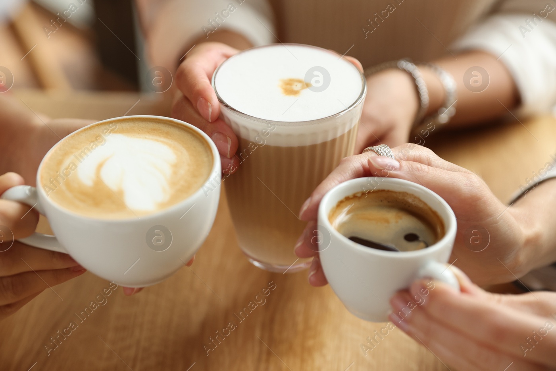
### closest to cam between the tall glass of latte near [284, 139] and the silver bracelet near [415, 77]?
A) the silver bracelet B) the tall glass of latte
B)

### 15 centimeters — is pixel [139, 187] closer than that to the camera?
A) No B) Yes
A)

### How far back from the lens is pixel [423, 207]?
A) 20.9 centimeters B) 29.5 centimeters
B)

### In terms of distance to the camera, which is greater: pixel [483, 228] or pixel [467, 124]?
A) pixel [467, 124] B) pixel [483, 228]
A)

